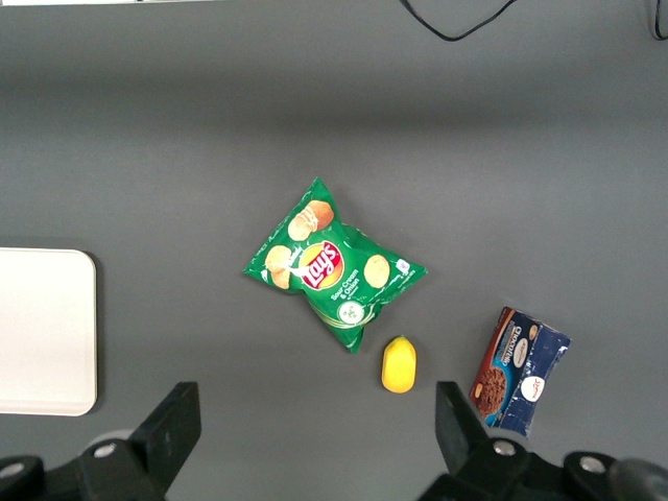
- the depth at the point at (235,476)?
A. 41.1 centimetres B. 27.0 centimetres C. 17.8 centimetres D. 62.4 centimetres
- D
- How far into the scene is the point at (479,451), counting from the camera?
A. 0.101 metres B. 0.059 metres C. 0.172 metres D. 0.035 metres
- A
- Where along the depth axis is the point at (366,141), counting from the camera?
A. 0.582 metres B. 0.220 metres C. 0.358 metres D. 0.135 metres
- A
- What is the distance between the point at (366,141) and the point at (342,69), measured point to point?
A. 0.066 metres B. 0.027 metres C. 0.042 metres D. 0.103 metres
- D
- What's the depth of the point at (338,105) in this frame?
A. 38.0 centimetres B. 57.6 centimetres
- B
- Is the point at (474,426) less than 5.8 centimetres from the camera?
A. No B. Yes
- A
